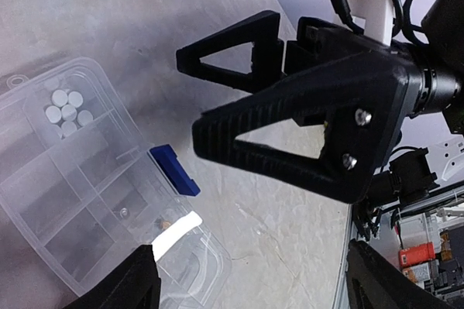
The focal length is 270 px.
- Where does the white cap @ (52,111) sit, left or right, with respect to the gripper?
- The white cap @ (52,111)? left.
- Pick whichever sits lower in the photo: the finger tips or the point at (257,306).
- In the photo, the point at (257,306) appears lower than the finger tips.
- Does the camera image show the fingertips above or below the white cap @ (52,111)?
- The fingertips appear below the white cap @ (52,111) in the camera image.
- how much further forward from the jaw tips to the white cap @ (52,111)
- 0.04 metres more.
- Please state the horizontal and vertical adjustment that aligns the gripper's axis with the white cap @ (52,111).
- It's 0.09 metres to the left and 0.05 metres up in the gripper's frame.
